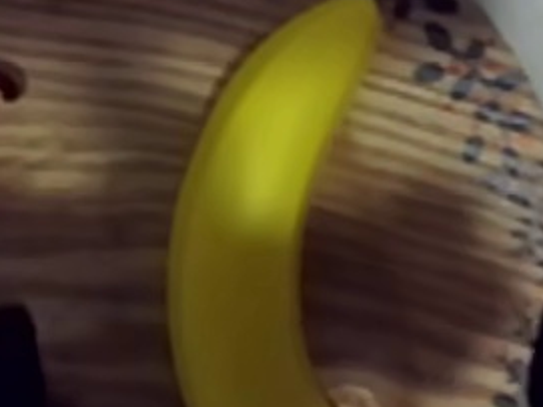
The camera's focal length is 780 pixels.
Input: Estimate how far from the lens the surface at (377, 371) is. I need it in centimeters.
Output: 20.5
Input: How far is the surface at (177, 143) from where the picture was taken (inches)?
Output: 7.9
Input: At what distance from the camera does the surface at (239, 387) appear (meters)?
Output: 0.177
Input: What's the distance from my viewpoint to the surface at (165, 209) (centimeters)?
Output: 20.3
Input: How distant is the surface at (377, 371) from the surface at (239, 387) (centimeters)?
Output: 4.5
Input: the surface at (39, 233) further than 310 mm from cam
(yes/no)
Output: no
